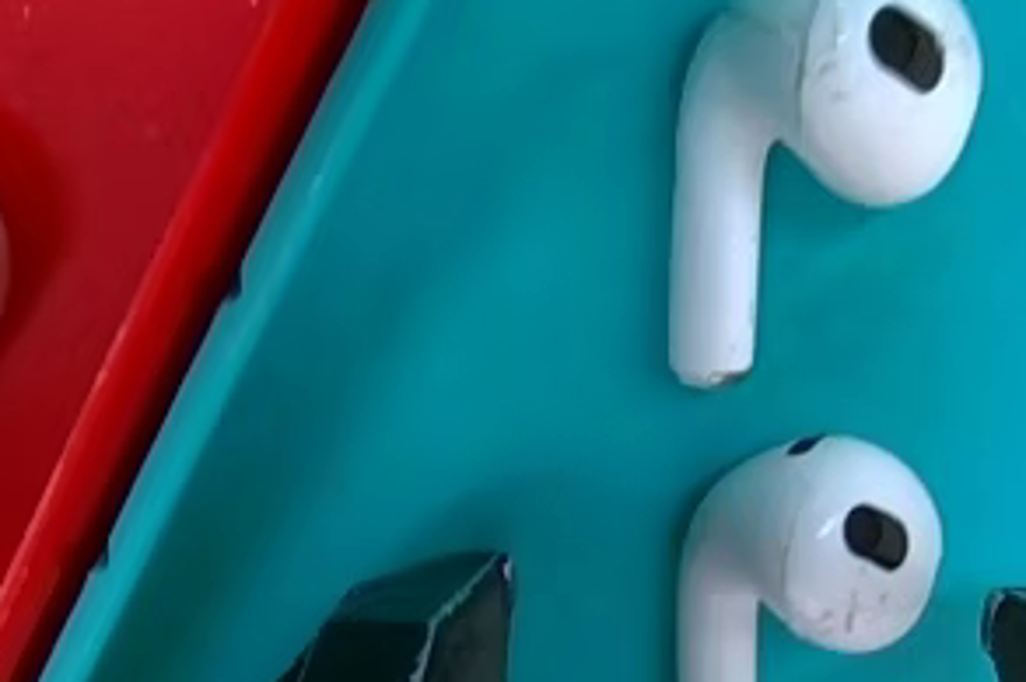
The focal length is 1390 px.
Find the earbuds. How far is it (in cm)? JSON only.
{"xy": [789, 568], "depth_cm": 9.6}
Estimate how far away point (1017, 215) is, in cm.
10.0
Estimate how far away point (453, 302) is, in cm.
9.6
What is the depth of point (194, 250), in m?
0.073
